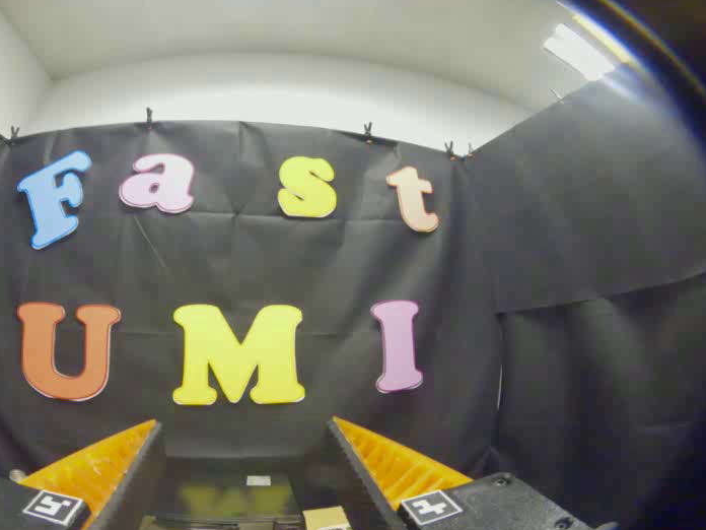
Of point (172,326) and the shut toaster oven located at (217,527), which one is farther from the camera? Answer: point (172,326)
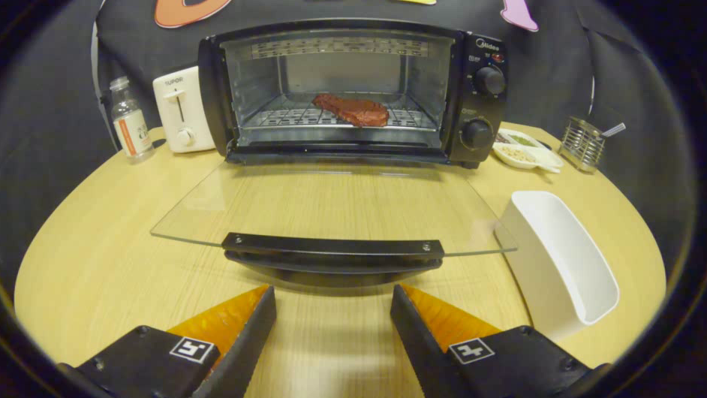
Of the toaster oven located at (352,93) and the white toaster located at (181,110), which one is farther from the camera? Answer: the toaster oven
